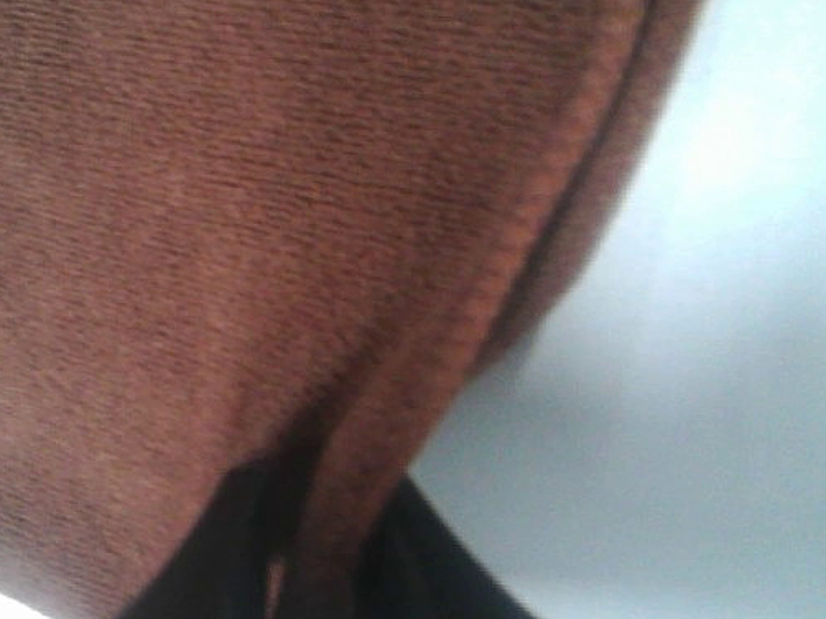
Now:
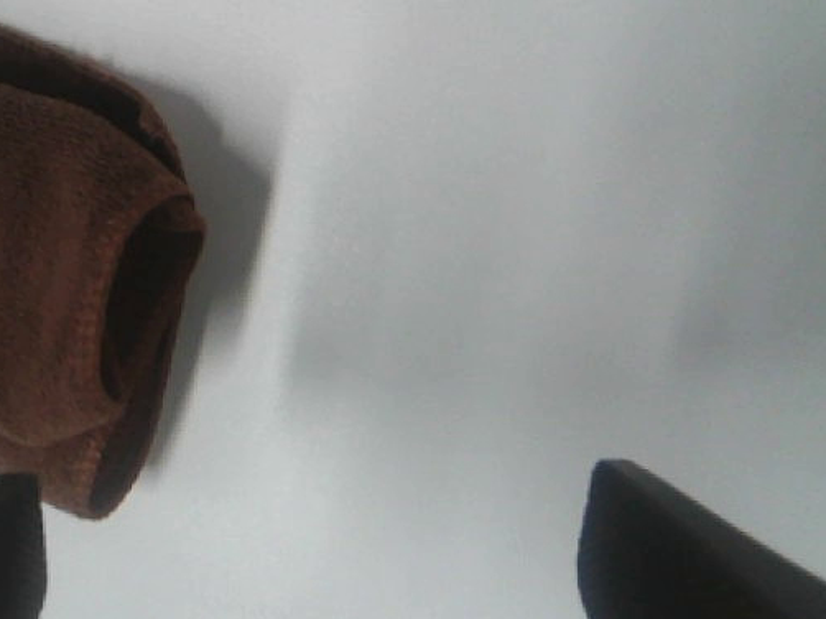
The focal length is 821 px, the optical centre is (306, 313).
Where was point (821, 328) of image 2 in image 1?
out of view
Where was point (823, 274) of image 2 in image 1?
out of view
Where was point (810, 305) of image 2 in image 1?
out of view
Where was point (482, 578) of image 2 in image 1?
out of view
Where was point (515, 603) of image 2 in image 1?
out of view
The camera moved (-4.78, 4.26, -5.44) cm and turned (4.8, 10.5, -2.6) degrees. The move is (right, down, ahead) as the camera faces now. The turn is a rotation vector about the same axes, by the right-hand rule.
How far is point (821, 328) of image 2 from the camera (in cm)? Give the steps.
In image 1: out of view, so can't triangulate
Depth ≈ 16.2 cm
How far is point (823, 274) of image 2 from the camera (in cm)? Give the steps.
In image 1: out of view, so can't triangulate
Depth ≈ 16.1 cm
